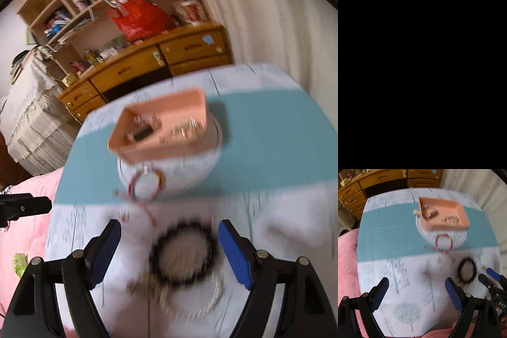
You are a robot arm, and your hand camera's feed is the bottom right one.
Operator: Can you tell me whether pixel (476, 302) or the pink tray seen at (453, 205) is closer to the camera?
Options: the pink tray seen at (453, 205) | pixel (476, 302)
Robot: pixel (476, 302)
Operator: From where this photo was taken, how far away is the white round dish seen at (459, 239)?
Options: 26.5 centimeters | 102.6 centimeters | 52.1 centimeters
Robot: 26.5 centimeters
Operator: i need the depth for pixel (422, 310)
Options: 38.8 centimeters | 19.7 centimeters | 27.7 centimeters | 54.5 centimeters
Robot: 19.7 centimeters
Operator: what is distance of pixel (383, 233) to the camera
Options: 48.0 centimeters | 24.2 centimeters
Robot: 24.2 centimeters
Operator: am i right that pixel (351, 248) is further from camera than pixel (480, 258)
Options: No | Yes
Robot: Yes
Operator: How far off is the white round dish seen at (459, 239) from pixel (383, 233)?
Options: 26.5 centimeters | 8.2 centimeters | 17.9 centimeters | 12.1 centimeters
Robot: 26.5 centimeters
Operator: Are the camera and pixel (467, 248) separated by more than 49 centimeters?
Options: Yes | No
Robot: No
